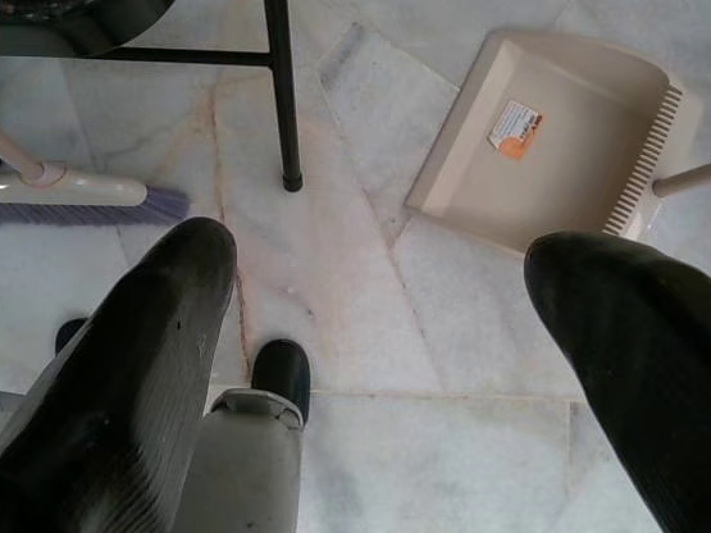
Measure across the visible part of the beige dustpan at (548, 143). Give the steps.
Real size ≈ 25.2 cm
Edges: (456, 98), (659, 198)
Size in the image = √((659 - 456)² + (198 - 98)²) = 226 px
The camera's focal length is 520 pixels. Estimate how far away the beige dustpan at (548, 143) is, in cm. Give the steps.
Distance = focal length × real size / size in the image = 520 × 25.2 / 226 = 58.0 cm
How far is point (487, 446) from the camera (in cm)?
62.4
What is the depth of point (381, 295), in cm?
64.8
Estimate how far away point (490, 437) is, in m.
0.624
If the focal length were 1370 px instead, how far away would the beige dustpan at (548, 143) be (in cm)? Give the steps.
Distance = focal length × real size / size in the image = 1370 × 25.2 / 226 = 152.8 cm
